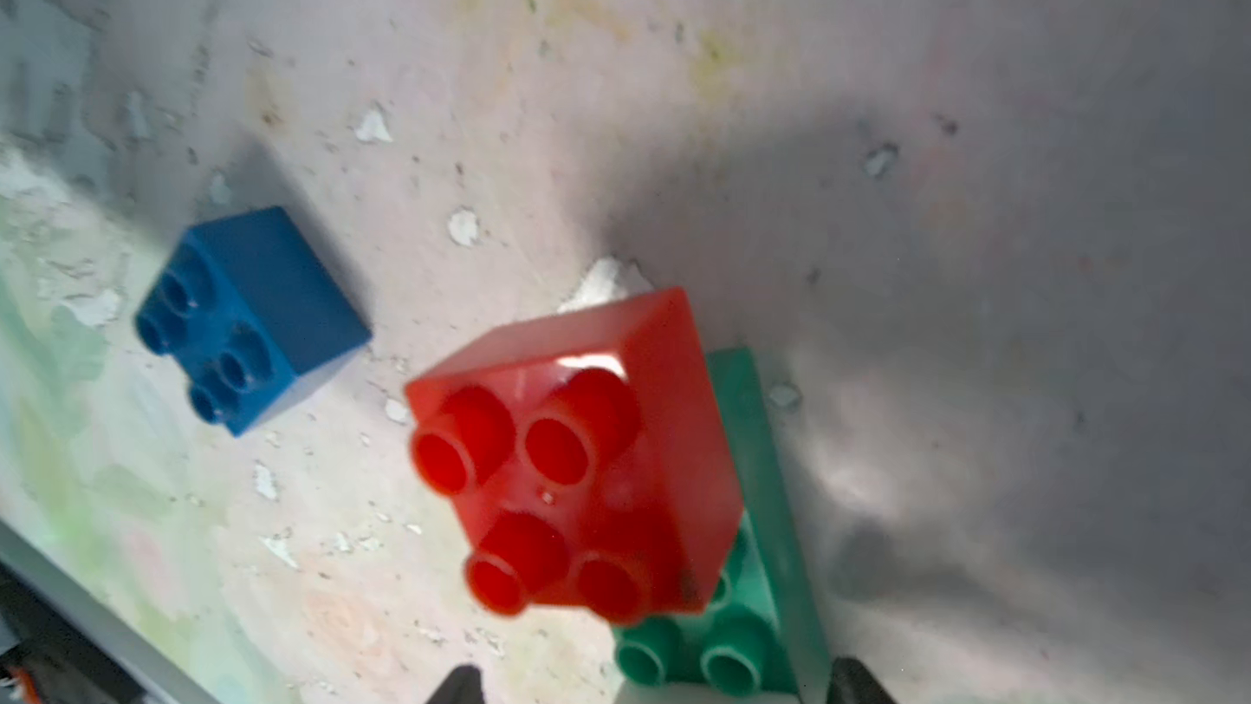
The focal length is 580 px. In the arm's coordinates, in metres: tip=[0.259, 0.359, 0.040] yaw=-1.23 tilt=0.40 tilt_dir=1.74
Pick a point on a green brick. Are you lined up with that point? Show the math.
Green brick: pixel (755, 445)
Spot straight below the gripper: (642, 673)
Error right in the image ≈ 0.012 m
Error up in the image ≈ 0.033 m
Image right, in the arm's axes = (cos(yaw), sin(yaw)) = (cos(-1.23), sin(-1.23)) = (0.334, -0.942)
Image up, in the arm's axes = (-sin(yaw), cos(yaw)) = (0.942, 0.334)
Move = error right · image right + error up · image up = 0.012 · (0.334, -0.942) + 0.033 · (0.942, 0.334) = (0.035, 0.000) m
Target = tip + move = (0.259, 0.359) + (0.035, 0.000) = (0.294, 0.359) m
Distance to move = √(0.035² + 0.000²) = 0.035 m
Lined up (within 0.02 m)? 0.035 ≥ 0.02, so no
